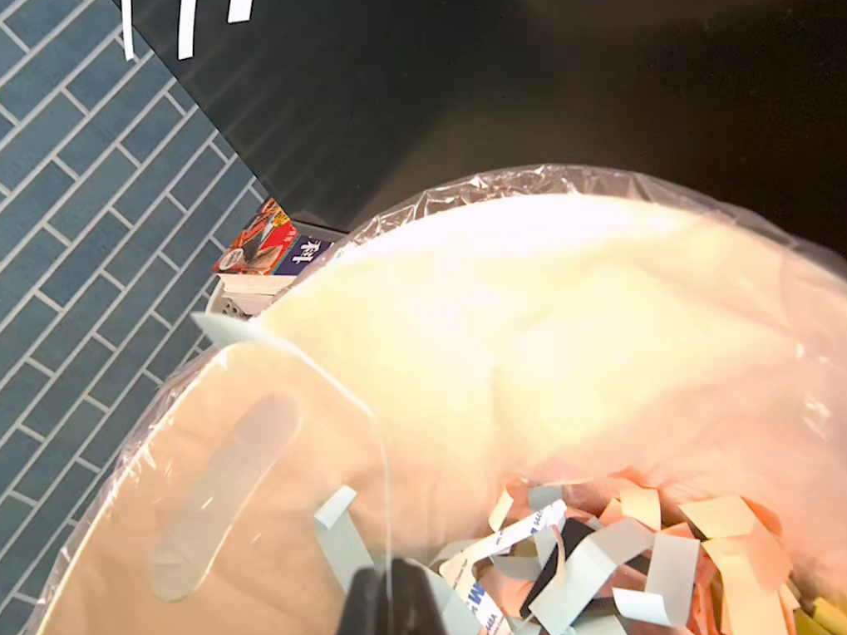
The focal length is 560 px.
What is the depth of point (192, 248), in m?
0.798
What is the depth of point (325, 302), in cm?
23.5
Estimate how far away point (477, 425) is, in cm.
27.7
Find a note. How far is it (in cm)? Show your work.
Location: (625, 539)
Endpoints: (538, 620), (638, 523)
Span in the image = √((638 - 538)² + (620 - 523)²) = 139 px
Physical span ≈ 6.6 cm
Distance = focal length × physical span / span in the image = 560 × 6.6 / 139 = 26.6 cm
